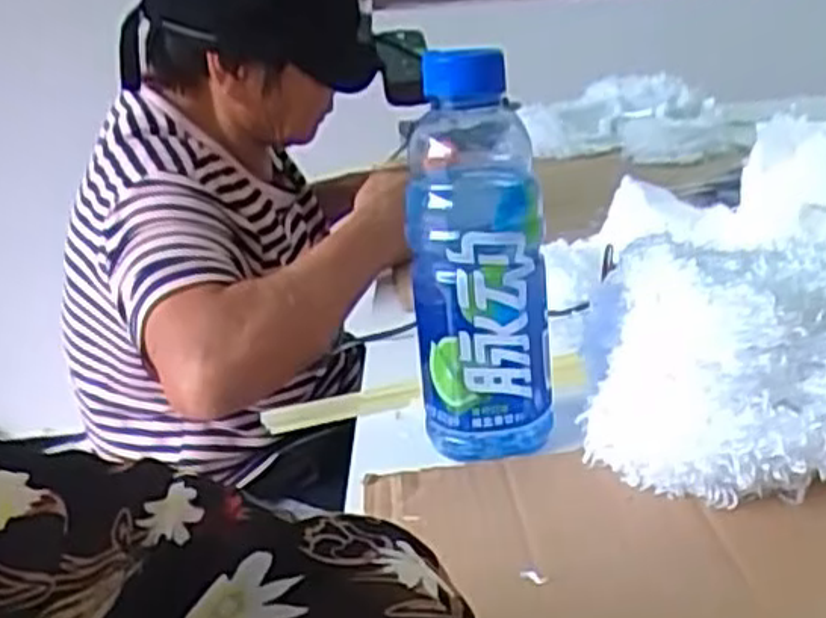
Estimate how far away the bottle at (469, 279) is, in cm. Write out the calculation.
Opposite edges: (459, 49), (493, 457)
Real size ≈ 21.4 cm
Size in the image = √((493 − 459)² + (457 − 49)²) = 409 px
Focal length ≈ 950 px
Depth = focal length × real size ÷ size in the image = 950 × 21.4 ÷ 409 = 49.7 cm
